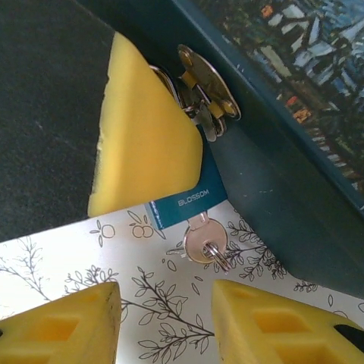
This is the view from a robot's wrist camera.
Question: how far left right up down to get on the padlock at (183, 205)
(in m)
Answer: The move is 0.005 metres to the right and 0.030 metres up.

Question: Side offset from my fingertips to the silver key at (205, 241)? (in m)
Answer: Estimate: 0.017 metres to the right.

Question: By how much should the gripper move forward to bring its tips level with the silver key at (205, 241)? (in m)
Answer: 0.036 metres ahead.

